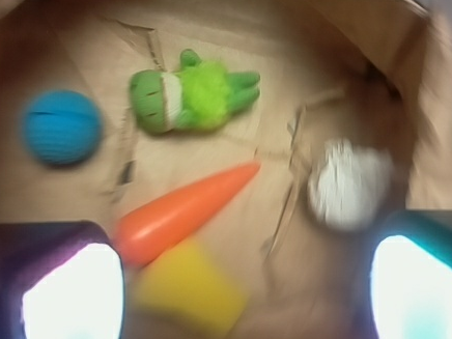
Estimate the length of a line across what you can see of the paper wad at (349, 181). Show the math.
Actual size ≈ 4.9 cm
Edge pixels: (335, 230), (360, 147)
Size in the image = √((360 − 335)² + (230 − 147)²) = 87 px
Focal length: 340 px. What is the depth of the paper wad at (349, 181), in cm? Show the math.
Distance = focal length × actual size ÷ size in the image = 340 × 4.9 ÷ 87 = 19.1 cm
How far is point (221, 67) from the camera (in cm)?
21.6
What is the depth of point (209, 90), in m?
0.206
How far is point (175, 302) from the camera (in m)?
0.176
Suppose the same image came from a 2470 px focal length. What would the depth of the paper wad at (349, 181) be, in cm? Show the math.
Distance = focal length × actual size ÷ size in the image = 2470 × 4.9 ÷ 87 = 139.1 cm
